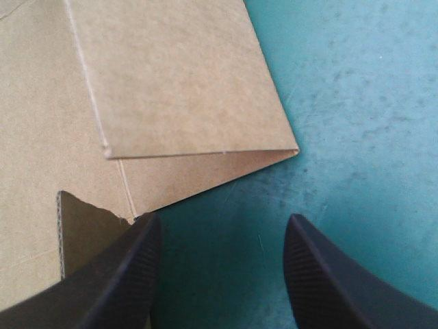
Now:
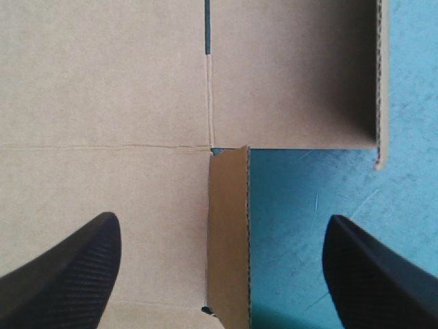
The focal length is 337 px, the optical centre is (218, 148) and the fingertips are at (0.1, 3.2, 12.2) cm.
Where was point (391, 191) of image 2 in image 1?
[342, 202]
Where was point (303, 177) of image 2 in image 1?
[238, 218]
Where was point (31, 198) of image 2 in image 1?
out of view
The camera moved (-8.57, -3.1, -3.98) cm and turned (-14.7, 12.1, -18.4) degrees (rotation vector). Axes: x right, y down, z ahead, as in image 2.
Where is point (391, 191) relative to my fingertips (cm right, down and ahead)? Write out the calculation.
Same point in image 1: (342, 202)
Lens distortion: small
Corrected for the turn = (342, 202) rotated by (14.7, -12.1, 18.4) degrees = (257, 139)
Parallax in x = 257 - 391 = -134 px
Pixels from centre = 257 - 218 = 39 px
Depth = (focal length * move right - pixels from centre * move ahead) / parallax = (337 * (-8.57) - 39 * (-3.98)) / (-134) = (-2888.09 - (-155.22)) / (-134) = -2732.87 / (-134) = 20.4 cm
Right of the camera = (x - centre x) * depth / focal length = (391 - 218) * 20.4 / 337 = 10.5 cm
Down from the camera = (y - centre y) * depth / focal length = (191 - 148) * 20.4 / 337 = 2.6 cm
Offset = (right, down, depth) - fingertips = (10.5, 2.6, 20.4) - (0.1, 3.2, 12.2) = (10.4, -0.6, 8.2) cm
Between the fingers? no
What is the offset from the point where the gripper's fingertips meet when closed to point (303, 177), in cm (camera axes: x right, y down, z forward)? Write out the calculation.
Same point in image 1: (238, 218)
Lens distortion: small
Corrected for the turn = (238, 218) rotated by (14.7, -12.1, 18.4) degrees = (158, 123)
Parallax in x = 158 - 303 = -145 px
Pixels from centre = 158 - 218 = -60 px
Depth = (focal length * move right - pixels from centre * move ahead) / parallax = (337 * (-8.57) - (-60) * (-3.98)) / (-145) = (-2888.09 - 238.8) / (-145) = -3126.89 / (-145) = 21.6 cm
Right of the camera = (x - centre x) * depth / focal length = (303 - 218) * 21.6 / 337 = 5.4 cm
Down from the camera = (y - centre y) * depth / focal length = (177 - 148) * 21.6 / 337 = 1.9 cm
Offset = (right, down, depth) - fingertips = (5.4, 1.9, 21.6) - (0.1, 3.2, 12.2) = (5.3, -1.3, 9.4) cm
Between the fingers? no
